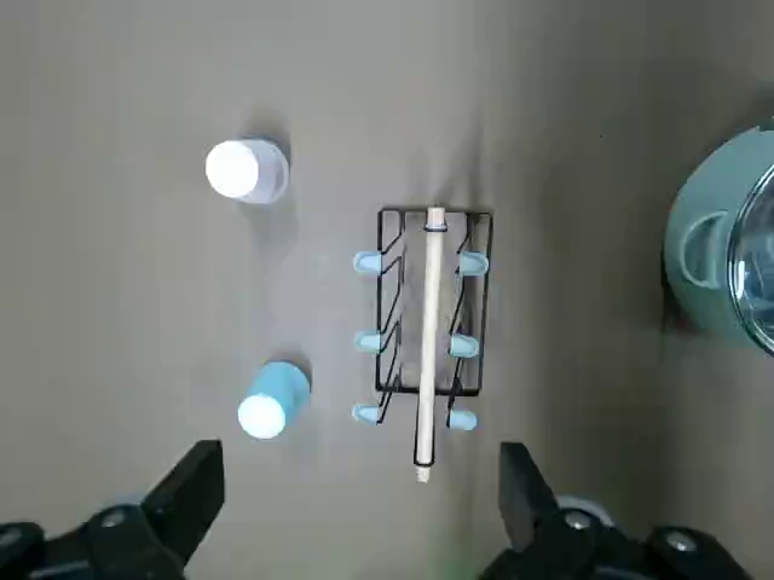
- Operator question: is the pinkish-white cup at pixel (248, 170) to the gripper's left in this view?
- Yep
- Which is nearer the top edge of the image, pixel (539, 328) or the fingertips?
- Pixel (539, 328) is closer to the top edge than the fingertips.
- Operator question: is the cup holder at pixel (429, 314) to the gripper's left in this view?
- Nope
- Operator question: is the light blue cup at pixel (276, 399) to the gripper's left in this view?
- Yep
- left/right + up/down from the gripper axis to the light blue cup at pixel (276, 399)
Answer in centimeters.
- To line the gripper up with the light blue cup at pixel (276, 399) in its own frame, it should move 12.5 cm to the left and 11.2 cm down.
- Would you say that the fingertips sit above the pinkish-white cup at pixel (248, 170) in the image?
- Nope.
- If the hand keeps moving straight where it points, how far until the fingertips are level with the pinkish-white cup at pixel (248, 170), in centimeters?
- Along the tool axis, the pinkish-white cup at pixel (248, 170) sits beyond the tool tip by 34.7 cm.
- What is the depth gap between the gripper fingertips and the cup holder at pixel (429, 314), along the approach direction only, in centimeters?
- The forward distance from the fingertips along the gripper's pointing direction to the cup holder at pixel (429, 314) is 24.6 cm.
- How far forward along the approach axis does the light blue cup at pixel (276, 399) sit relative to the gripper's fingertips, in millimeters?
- The along-axis distance from the fingertips to the light blue cup at pixel (276, 399) works out to 360 mm.
